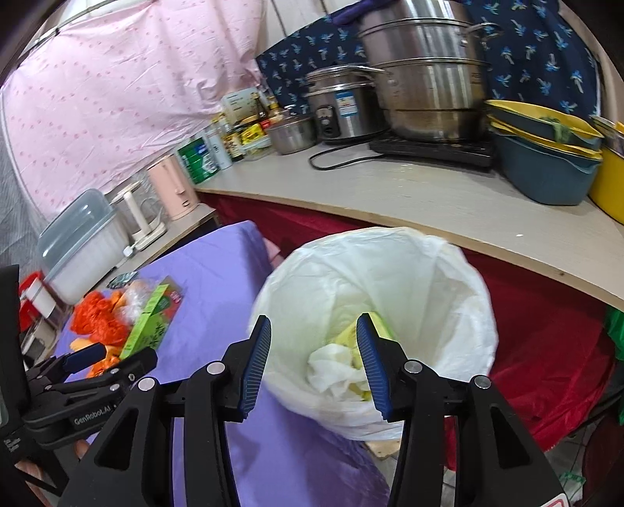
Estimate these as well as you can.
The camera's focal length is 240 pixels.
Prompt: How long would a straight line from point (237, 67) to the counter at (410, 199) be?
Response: about 115.8 cm

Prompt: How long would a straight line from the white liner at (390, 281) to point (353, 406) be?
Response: about 23.2 cm

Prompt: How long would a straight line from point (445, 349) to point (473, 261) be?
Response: about 15.5 cm

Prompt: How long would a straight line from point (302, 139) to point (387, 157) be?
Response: about 37.0 cm

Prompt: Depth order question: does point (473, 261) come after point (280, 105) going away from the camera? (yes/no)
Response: no

